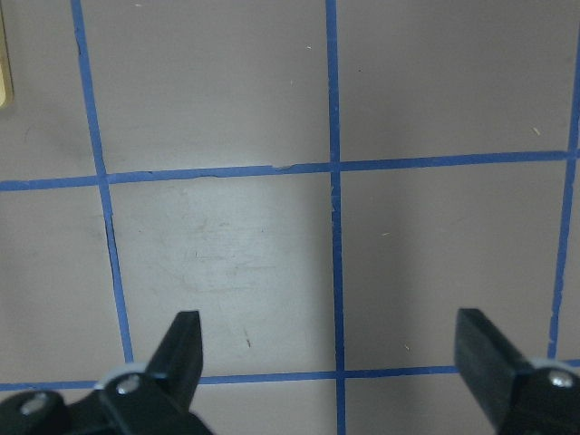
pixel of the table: (329, 350)
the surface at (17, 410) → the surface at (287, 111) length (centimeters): 36.0
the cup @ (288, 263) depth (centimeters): not in view
